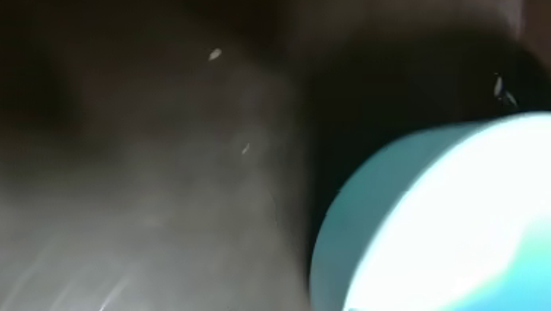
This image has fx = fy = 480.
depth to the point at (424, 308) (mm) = 190
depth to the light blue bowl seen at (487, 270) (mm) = 195
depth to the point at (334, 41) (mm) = 157
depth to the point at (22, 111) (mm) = 129
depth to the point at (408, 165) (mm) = 133
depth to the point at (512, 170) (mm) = 178
